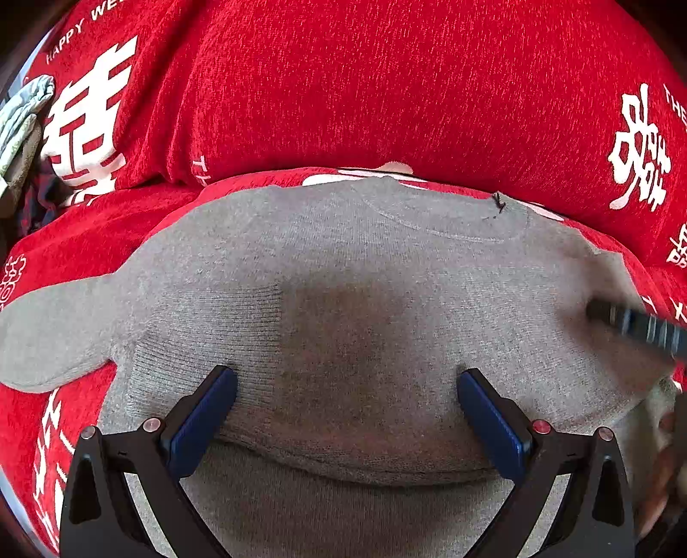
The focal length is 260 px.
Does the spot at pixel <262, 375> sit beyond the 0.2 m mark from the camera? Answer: No.
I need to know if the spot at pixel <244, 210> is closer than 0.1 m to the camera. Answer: No.
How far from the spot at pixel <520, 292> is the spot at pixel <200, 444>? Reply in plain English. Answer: Measured in 3D, the distance from the spot at pixel <200, 444> to the spot at pixel <520, 292> is 0.189 m.
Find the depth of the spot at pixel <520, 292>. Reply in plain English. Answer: Seen from the camera, the spot at pixel <520, 292> lies at a depth of 0.147 m.
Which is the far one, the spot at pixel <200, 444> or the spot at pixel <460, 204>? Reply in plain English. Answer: Comparing the spot at pixel <460, 204> and the spot at pixel <200, 444>, the more distant object is the spot at pixel <460, 204>.
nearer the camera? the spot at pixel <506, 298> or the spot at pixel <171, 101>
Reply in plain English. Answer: In this photo, of the spot at pixel <506, 298> and the spot at pixel <171, 101>, the one closer to the camera is the spot at pixel <506, 298>.
